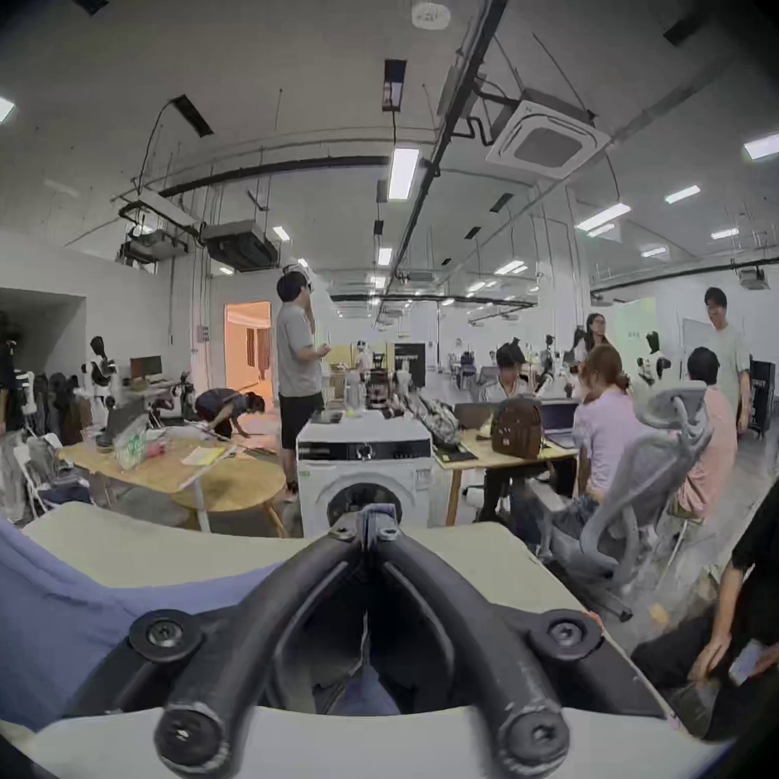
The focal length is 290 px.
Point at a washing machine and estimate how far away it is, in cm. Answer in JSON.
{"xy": [365, 463], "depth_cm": 118.9}
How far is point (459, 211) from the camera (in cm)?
668.3
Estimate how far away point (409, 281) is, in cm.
793.9
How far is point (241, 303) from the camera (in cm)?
575.4
